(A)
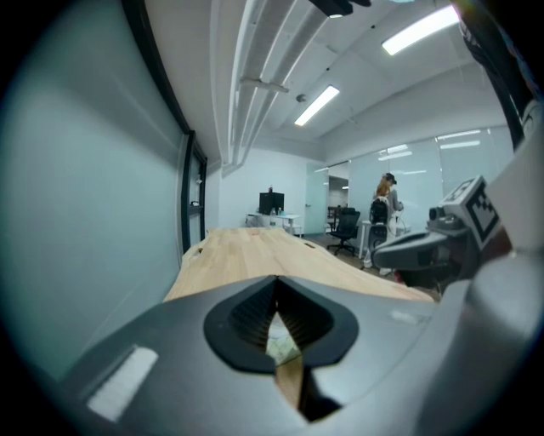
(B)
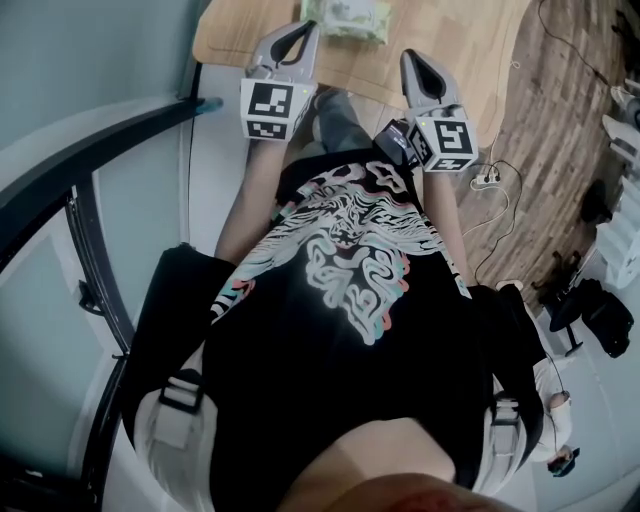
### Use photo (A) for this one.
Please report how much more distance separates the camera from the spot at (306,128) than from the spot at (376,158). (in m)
Looks like 0.99 m.

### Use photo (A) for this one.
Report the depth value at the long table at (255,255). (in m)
Roughly 0.64 m from the viewpoint.

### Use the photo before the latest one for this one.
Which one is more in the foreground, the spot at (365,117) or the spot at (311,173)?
The spot at (365,117) is nearer the lens.

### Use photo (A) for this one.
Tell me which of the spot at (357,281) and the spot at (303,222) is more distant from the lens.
The spot at (303,222) is the more distant one.

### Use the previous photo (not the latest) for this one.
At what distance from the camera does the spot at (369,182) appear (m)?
2.68 m.

